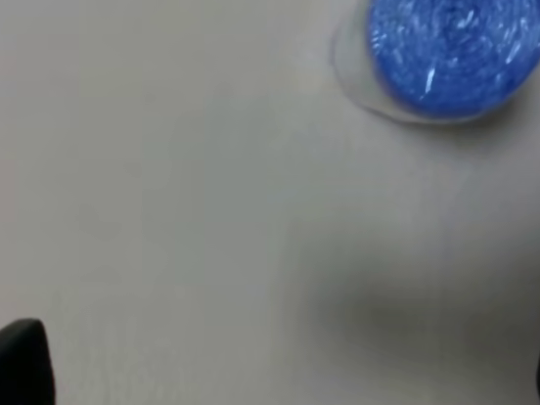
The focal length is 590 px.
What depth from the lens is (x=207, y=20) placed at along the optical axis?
0.29 metres

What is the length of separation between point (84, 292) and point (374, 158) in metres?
0.16

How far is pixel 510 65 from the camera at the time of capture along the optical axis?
0.617 ft

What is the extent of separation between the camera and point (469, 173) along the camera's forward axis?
0.994ft

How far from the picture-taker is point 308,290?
305mm

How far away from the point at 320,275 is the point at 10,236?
0.520ft

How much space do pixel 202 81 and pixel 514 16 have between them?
15.5 centimetres

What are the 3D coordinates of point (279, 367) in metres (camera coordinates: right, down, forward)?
(0.005, 0.084, 0.306)

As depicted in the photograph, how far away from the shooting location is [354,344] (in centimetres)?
30.5

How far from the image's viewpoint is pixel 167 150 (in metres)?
0.30

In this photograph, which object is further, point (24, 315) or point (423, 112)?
point (24, 315)

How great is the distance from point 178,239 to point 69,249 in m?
0.06

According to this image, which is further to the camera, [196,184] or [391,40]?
[196,184]

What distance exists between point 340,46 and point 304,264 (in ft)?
0.36

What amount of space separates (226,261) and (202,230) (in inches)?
0.80

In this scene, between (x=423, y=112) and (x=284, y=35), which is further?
(x=284, y=35)

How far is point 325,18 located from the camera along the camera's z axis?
29.4 centimetres

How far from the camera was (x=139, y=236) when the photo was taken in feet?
1.00

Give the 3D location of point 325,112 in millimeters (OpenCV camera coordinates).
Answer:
(28, -46, 301)

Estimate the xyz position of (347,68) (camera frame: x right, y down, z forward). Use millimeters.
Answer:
(38, -66, 295)

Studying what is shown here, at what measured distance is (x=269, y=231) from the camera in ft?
1.00
